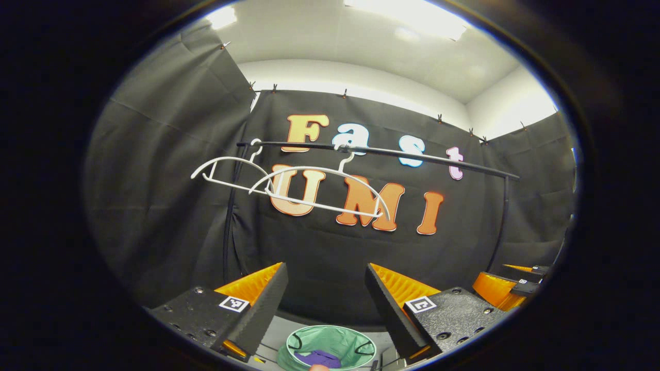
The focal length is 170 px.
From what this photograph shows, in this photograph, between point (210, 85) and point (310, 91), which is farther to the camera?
point (310, 91)

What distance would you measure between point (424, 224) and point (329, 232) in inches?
21.75

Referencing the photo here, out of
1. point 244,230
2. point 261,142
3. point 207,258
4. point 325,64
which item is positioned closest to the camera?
point 261,142

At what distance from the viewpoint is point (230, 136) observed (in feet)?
2.819

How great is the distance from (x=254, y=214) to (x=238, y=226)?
0.153 m

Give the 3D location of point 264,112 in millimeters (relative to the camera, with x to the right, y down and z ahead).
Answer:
(-446, -583, 969)

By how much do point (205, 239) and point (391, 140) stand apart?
1.297m

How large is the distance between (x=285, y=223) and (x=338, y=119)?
778mm

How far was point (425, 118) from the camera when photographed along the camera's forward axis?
94.2cm

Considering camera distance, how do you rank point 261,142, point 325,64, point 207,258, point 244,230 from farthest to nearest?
1. point 325,64
2. point 244,230
3. point 207,258
4. point 261,142

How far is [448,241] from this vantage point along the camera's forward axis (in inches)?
29.60

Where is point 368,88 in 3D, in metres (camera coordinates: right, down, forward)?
(0.436, -1.258, 1.507)

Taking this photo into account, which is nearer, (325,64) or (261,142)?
(261,142)

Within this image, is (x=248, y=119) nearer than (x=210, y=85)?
No

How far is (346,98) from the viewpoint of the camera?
37.89 inches

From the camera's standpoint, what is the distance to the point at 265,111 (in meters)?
0.970

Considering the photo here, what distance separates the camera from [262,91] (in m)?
0.980

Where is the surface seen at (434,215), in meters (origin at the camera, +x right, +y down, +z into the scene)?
(0.621, 0.192, 0.817)

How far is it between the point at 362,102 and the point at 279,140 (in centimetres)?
61.8

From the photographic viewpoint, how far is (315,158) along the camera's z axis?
91.9 cm

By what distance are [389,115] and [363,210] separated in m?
0.713

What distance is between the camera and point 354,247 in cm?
82.5

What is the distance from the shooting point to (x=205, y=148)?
669 millimetres
